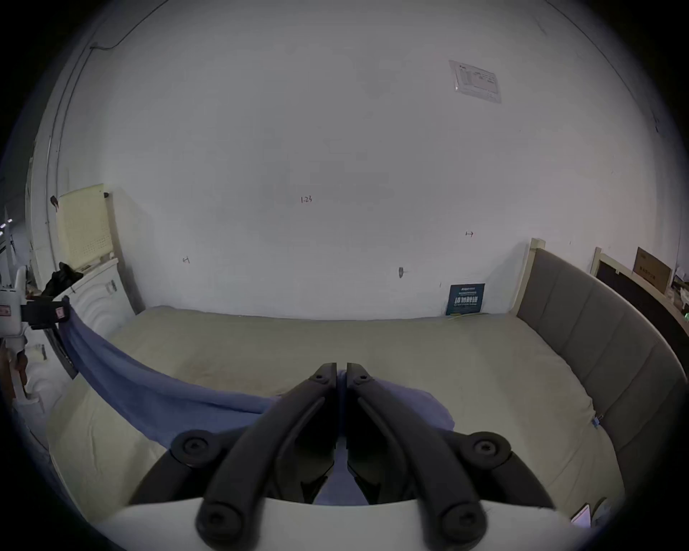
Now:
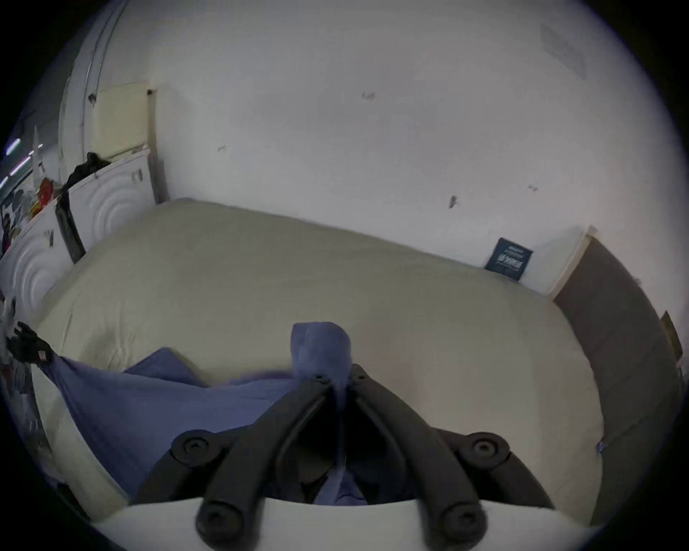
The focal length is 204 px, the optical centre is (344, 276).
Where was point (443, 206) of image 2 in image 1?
[393, 277]
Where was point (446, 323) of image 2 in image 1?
[416, 384]
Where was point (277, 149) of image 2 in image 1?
[237, 258]
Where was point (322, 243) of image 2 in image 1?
[298, 340]
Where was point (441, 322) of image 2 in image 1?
[413, 385]
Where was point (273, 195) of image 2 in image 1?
[243, 299]
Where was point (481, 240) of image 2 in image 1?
[434, 294]
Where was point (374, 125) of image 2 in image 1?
[317, 224]
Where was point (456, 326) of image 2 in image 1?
[426, 384]
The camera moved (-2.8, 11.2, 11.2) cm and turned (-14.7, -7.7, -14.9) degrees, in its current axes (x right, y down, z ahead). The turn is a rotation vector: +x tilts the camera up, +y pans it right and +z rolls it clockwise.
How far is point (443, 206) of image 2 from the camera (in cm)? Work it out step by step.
Same point in image 1: (393, 277)
Lens distortion: too large to triangulate
Depth ≈ 60.9 cm
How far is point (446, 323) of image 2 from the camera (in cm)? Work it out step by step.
Same point in image 1: (416, 384)
Lens distortion: too large to triangulate
Depth ≈ 41.1 cm
